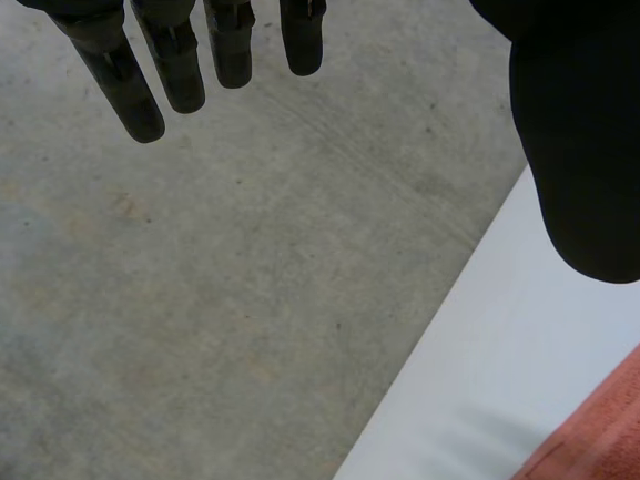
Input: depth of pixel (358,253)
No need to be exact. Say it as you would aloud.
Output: fifty-nine centimetres
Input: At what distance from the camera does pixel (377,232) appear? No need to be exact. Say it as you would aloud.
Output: sixty centimetres
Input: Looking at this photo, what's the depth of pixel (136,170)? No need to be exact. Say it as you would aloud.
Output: fifty-five centimetres
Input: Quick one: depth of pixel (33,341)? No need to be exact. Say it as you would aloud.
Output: fifty centimetres
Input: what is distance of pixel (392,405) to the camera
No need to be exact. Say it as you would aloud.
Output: fifty-two centimetres
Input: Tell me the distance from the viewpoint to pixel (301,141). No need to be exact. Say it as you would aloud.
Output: sixty centimetres
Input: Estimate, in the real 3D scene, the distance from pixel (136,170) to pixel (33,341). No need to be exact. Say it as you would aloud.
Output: twenty-four centimetres
